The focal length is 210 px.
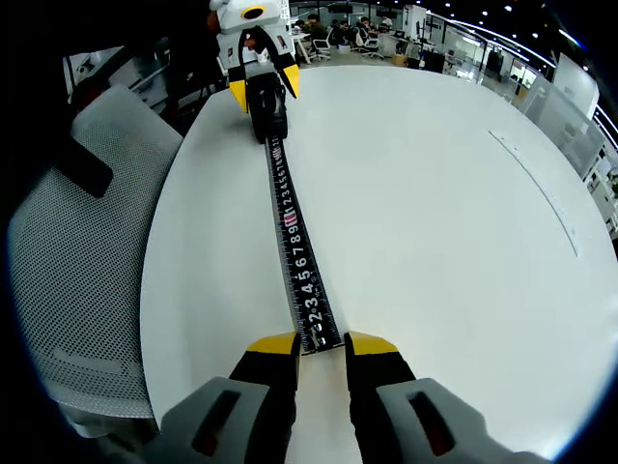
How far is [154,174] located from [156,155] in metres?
0.041

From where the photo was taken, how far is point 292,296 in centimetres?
13.2

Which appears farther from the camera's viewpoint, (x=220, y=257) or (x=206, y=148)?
(x=206, y=148)

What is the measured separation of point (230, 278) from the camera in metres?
0.154

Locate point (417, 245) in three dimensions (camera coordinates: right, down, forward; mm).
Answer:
(85, 6, 156)

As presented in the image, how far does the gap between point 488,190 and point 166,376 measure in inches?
15.45

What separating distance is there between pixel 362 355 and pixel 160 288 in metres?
0.186

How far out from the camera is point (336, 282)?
14.7 cm

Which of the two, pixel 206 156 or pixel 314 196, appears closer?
pixel 314 196

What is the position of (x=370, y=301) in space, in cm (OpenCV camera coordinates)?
(3.9, 4.5, 13.7)

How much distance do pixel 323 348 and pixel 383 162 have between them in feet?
0.630

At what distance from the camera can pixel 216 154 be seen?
0.247m

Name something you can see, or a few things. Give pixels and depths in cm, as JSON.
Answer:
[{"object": "blade", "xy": [291, 232], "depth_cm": 15.8}]

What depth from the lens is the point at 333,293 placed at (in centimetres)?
14.3

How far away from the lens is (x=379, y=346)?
0.087 metres

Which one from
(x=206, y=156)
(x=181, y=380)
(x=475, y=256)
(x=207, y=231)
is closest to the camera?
(x=181, y=380)

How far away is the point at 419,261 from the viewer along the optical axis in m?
0.149

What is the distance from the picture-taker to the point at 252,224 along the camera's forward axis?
0.586ft
